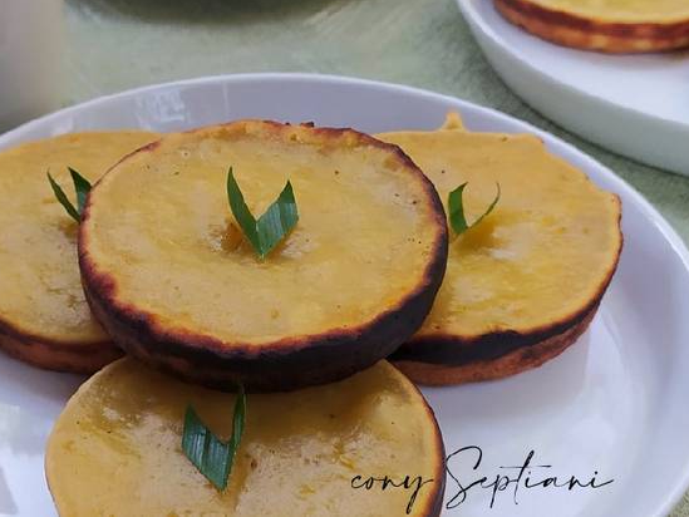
[request] I need to know which is nearer the camera, the sliced green leaf at pixel [212, 446] or the point at [101, 38].
[reply] the sliced green leaf at pixel [212, 446]
[request] Depth of the point at [620, 329] from the viewer?
[reply] 42.8cm
[request] Depth difference? the point at [670, 193] vs. the point at [324, 378].
[reply] 12.9cm
[request] From where this photo was taken, how far away is the pancake at pixel [280, 296]?
[reply] 37.9cm
[request] Determine the distance from the pancake at pixel [280, 296] to the sliced green leaf at pixel [212, 446].
[reply] 4.1cm
[request] Judging from the image, how far is the point at [620, 329] from the point at [670, 193]?
[reply] 8.9cm
[request] Please compute the straight-line distance between the point at [101, 38] and the point at [324, 378].
[reply] 26.2cm
